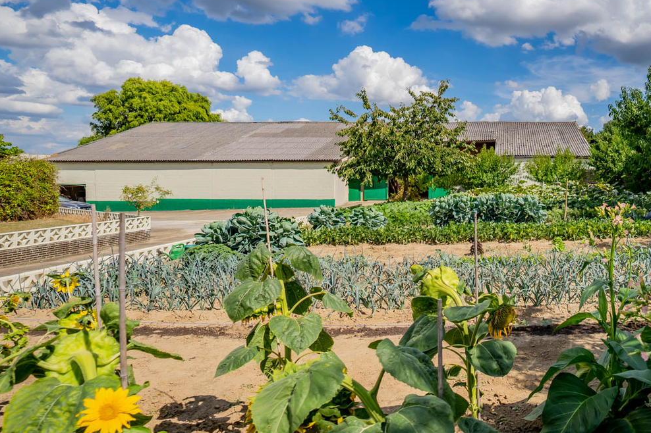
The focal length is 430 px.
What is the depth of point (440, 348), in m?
1.373
